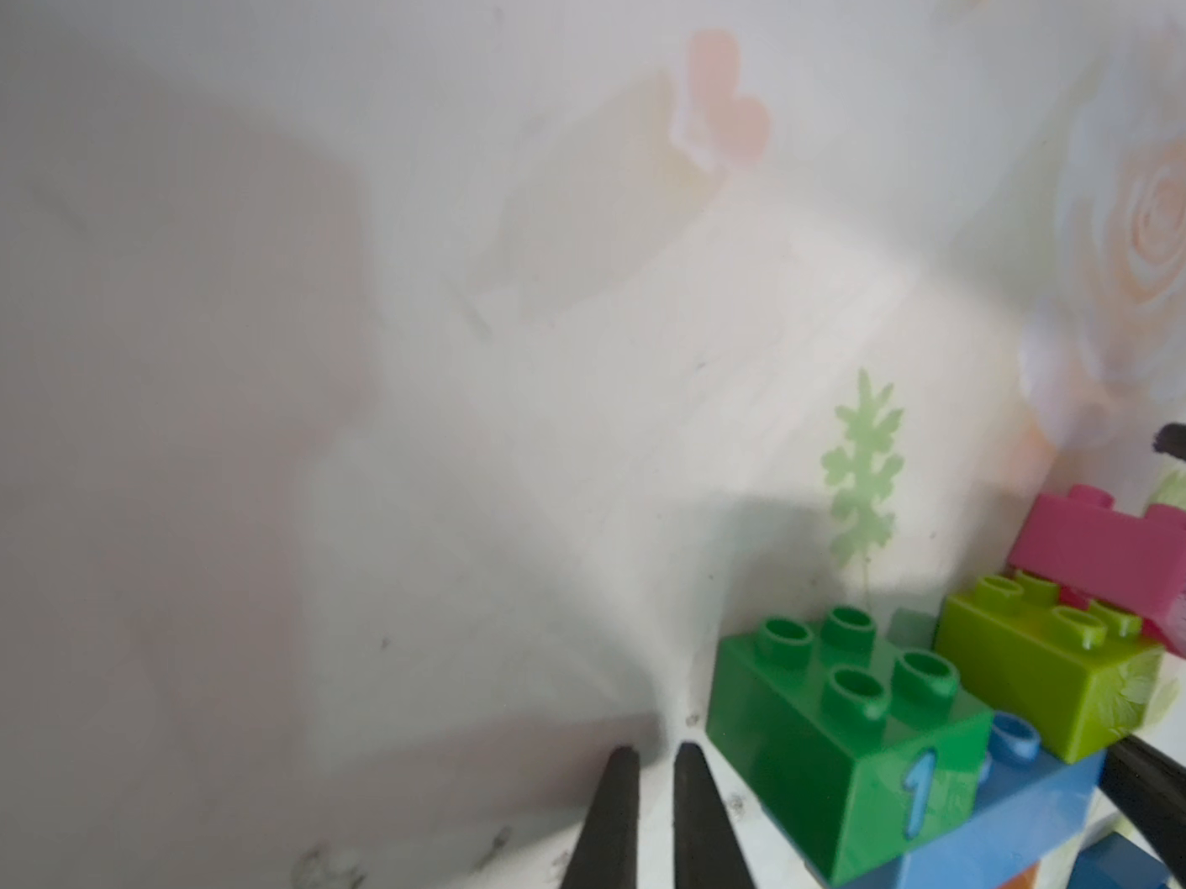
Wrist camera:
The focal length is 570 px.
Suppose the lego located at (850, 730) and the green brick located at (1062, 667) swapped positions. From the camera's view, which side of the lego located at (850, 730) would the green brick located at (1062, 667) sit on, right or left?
left
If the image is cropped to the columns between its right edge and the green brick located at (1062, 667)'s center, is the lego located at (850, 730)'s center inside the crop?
no
